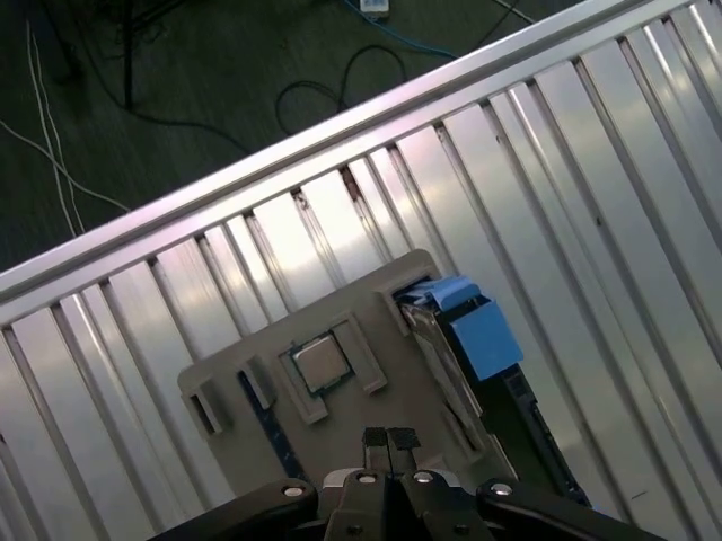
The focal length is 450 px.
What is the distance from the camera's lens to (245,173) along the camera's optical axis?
0.338m

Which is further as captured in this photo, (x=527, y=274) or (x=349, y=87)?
(x=349, y=87)

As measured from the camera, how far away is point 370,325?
32.5 centimetres

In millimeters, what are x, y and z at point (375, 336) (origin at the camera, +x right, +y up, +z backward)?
(12, -44, -325)

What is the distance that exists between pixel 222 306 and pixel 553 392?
0.843 feet

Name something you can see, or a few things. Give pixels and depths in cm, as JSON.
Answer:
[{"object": "grey holder", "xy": [345, 310], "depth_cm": 32.5}, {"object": "disk", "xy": [470, 334], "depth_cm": 17.7}, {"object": "chip", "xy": [320, 363], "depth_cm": 31.6}, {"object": "slatted bench", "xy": [586, 168], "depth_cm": 34.2}]

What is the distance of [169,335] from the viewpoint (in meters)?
0.333

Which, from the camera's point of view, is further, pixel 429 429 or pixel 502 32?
pixel 502 32

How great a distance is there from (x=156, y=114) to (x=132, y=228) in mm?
1007

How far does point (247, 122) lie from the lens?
46.74 inches

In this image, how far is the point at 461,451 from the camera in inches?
12.78

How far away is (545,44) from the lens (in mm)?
345

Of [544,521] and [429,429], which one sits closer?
[544,521]

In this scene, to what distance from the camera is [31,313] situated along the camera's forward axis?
0.334 m

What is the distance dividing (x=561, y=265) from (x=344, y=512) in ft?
0.977

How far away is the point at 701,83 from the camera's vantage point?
13.61 inches

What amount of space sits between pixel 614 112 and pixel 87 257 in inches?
16.51

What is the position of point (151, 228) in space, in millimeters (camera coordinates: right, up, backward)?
(-157, 36, -340)
